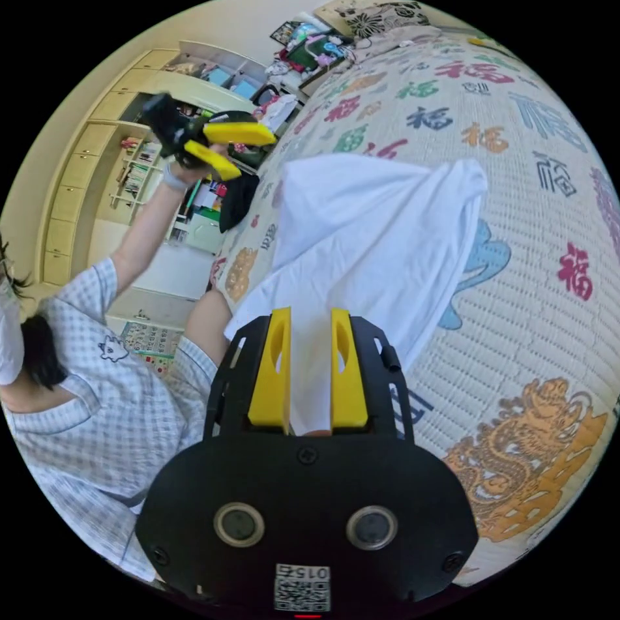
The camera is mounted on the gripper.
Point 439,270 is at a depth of 12 cm.
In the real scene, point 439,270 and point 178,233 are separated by 227 cm, point to point.
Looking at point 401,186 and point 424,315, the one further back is point 401,186.
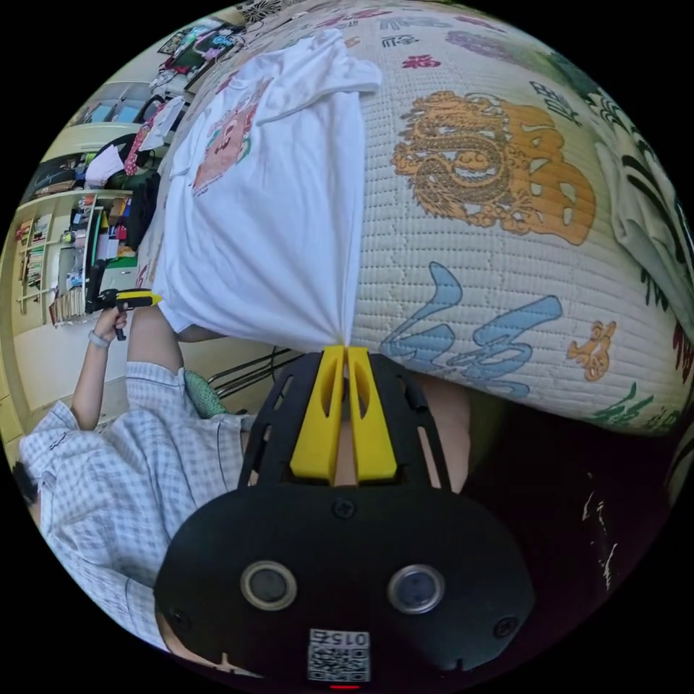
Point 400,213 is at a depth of 12 cm.
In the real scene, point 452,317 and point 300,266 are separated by 13 cm, point to point.
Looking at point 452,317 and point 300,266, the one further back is point 300,266.
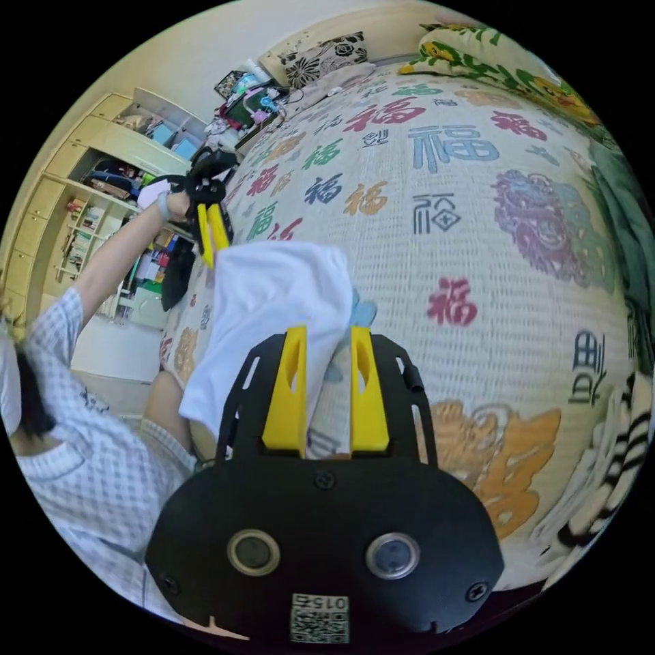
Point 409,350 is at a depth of 15 cm.
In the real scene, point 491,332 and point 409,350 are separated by 7 cm, point to point.
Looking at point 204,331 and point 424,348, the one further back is point 204,331.
